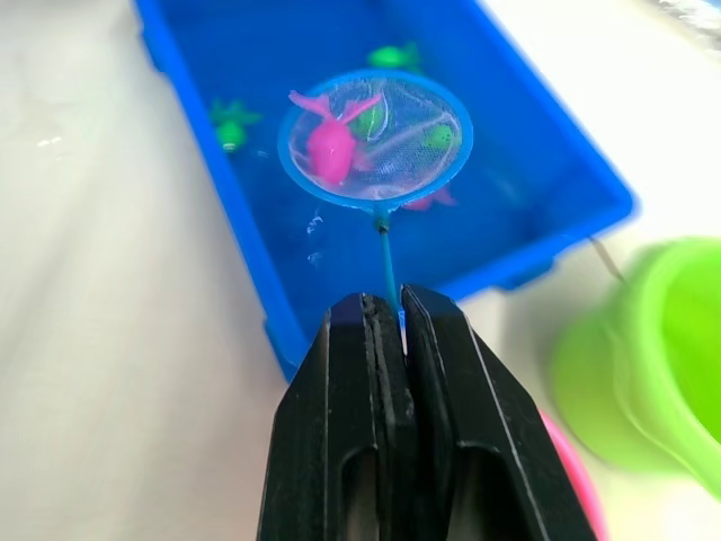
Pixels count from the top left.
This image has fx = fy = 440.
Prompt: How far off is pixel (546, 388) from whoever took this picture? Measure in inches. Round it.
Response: About 10 in

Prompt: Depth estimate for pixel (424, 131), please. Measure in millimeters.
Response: About 172 mm

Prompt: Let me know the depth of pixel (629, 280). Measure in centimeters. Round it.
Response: About 18 cm

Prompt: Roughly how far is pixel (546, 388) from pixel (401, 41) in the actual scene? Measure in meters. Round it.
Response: About 0.25 m

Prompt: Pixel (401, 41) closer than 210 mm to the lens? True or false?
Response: False

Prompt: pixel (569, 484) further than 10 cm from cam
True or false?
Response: False

